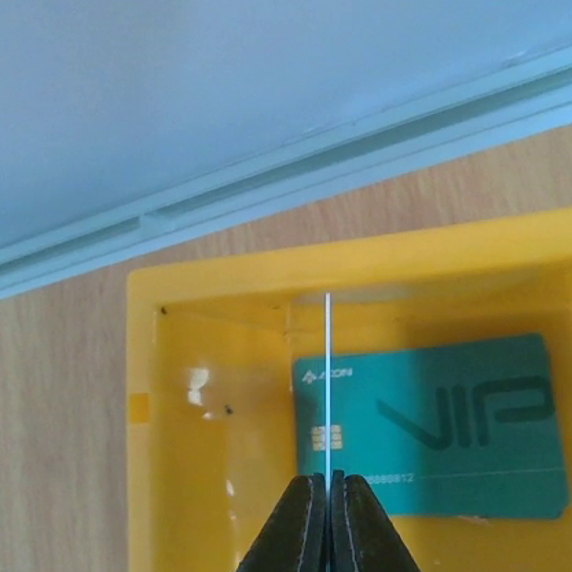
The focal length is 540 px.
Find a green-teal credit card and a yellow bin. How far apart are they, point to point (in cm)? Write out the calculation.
Green-teal credit card: at (447, 426), depth: about 17.5 cm
Yellow bin: at (536, 266), depth: about 10.7 cm
Difference in the image plane: about 4.6 cm
Depth difference = 17.5 - 10.7 = 6.8 cm
Straight-line distance = sqrt(difference in the image plane^2 + depth difference^2) = sqrt(4.6^2 + 6.8^2) = 8.2 cm
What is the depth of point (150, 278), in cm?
13.4
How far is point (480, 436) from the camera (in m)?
0.172
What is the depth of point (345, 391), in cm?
18.7
